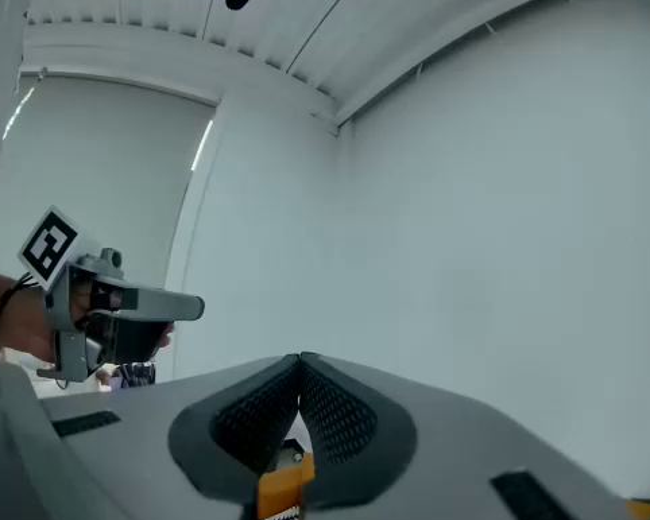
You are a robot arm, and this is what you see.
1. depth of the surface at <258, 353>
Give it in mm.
about 1111 millimeters
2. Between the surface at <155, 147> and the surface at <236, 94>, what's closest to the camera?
the surface at <155, 147>
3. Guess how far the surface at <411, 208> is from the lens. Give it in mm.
about 1024 millimeters
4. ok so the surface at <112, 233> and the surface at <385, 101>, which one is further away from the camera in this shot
the surface at <385, 101>
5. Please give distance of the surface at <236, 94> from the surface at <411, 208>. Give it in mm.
about 1383 millimeters
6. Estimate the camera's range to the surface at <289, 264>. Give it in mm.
about 1258 millimeters
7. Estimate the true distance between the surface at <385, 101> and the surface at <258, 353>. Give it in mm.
about 1908 millimeters
